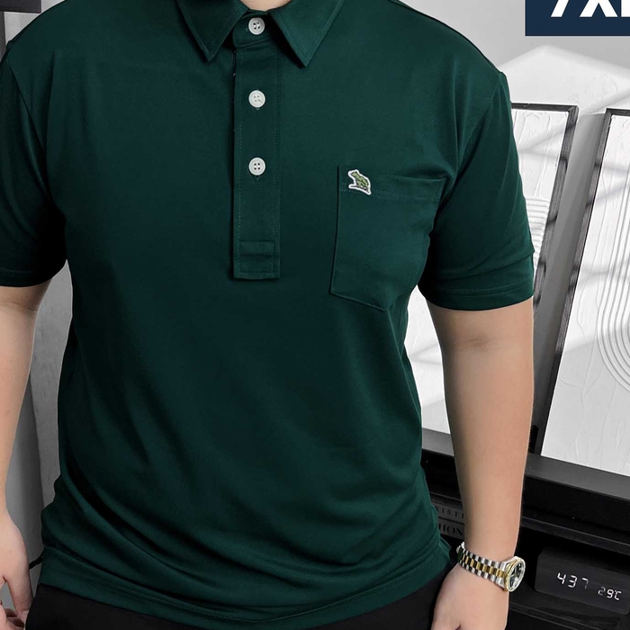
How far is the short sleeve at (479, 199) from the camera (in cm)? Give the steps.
Opposite edges: (497, 71), (495, 308)
Actual size ≈ 24.7 cm
Size in pixels = √((497 − 495)² + (308 − 71)²) = 237 px
Focal length ≈ 920 px
Distance = focal length × actual size / size in pixels = 920 × 24.7 / 237 = 95.9 cm
